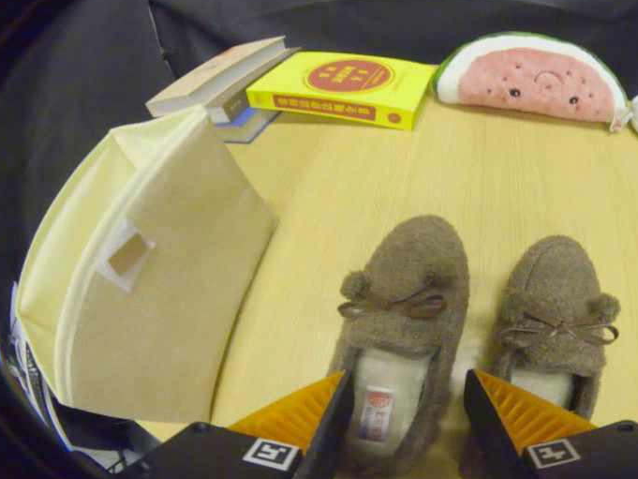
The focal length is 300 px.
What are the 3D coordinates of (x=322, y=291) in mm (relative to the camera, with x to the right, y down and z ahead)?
(2, 51, 260)

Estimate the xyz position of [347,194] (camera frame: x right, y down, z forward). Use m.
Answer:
(0.029, -0.055, 0.320)

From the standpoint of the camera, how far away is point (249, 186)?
259 millimetres

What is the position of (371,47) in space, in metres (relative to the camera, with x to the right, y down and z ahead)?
(0.078, -0.531, 0.585)

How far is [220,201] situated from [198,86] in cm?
32.2

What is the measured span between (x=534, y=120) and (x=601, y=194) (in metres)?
0.173

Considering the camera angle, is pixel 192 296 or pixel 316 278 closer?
pixel 192 296

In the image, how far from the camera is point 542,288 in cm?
13.8

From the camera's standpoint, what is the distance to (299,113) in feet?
1.485

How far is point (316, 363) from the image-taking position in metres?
0.223

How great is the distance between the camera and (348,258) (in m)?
0.272

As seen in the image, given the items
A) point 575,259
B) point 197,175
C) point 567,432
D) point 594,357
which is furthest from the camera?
point 197,175

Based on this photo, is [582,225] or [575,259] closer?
[575,259]

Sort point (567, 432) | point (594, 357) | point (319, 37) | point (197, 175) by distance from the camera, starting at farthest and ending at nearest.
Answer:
1. point (319, 37)
2. point (197, 175)
3. point (594, 357)
4. point (567, 432)

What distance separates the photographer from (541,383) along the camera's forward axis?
11.4cm

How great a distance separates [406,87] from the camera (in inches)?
14.37

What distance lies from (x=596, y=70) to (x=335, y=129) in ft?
1.271

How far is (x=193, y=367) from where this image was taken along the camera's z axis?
201mm

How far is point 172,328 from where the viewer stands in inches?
7.27

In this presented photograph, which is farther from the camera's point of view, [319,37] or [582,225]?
[319,37]

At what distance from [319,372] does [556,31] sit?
2.615ft

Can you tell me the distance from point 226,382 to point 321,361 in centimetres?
9.6

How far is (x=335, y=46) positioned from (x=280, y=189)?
0.550 meters
